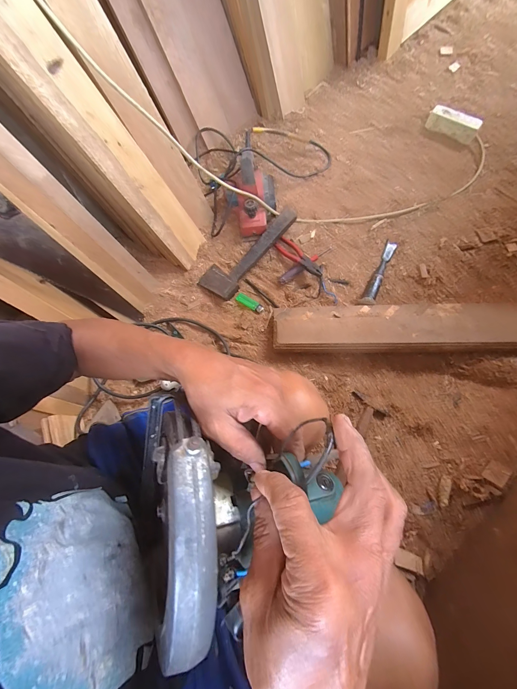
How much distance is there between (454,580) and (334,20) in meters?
1.772

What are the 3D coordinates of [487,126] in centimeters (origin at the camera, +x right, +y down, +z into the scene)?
(78.9, -75.4, 93.1)

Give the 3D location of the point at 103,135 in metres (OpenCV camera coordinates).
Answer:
(-0.320, -0.434, 0.562)

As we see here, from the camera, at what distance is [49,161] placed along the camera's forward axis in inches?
27.20

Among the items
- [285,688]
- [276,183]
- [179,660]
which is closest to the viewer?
[285,688]

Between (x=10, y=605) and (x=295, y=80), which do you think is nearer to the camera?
(x=10, y=605)

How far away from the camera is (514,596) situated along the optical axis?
1.371 ft

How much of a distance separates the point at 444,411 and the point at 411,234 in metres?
0.507

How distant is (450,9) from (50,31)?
163.8cm

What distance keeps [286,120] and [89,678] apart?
1325 mm

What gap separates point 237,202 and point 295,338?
455 millimetres

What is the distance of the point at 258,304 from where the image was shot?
0.768m

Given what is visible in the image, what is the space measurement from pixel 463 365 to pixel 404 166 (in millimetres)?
664

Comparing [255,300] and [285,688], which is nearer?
[285,688]

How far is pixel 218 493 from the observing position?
0.276 metres

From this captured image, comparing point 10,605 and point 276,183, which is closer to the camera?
point 10,605

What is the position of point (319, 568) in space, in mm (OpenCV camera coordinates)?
(33, 119, 150)

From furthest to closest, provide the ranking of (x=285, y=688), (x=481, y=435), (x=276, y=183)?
(x=276, y=183) → (x=481, y=435) → (x=285, y=688)

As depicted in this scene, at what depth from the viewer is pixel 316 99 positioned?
3.273 ft

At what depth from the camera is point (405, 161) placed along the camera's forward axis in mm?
884

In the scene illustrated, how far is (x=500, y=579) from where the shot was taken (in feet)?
1.469

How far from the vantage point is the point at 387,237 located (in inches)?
31.49

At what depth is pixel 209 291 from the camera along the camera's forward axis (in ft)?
2.588
